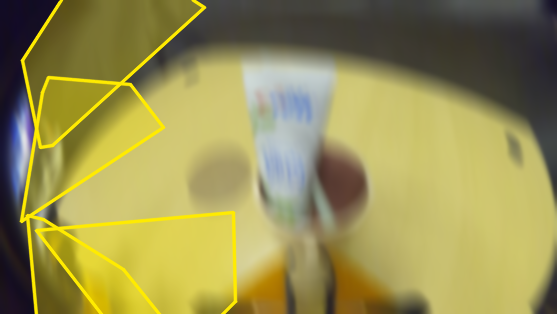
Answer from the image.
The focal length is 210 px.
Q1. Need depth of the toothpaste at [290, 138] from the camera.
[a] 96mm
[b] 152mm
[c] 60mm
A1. a

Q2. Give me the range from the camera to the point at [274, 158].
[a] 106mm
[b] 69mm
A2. a

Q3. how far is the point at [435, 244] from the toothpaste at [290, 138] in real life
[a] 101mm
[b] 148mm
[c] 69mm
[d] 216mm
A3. d

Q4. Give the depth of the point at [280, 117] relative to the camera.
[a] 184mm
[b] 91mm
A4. b

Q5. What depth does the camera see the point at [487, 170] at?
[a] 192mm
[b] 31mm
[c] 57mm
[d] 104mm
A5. a

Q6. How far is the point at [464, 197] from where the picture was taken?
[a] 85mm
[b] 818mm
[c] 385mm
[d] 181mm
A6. d

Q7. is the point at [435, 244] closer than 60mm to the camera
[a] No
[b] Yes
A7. a

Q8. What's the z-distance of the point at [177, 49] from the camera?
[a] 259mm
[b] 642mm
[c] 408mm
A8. b

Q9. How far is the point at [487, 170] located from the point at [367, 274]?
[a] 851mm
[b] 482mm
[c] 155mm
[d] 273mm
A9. d

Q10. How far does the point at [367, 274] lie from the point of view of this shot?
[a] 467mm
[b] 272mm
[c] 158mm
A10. c

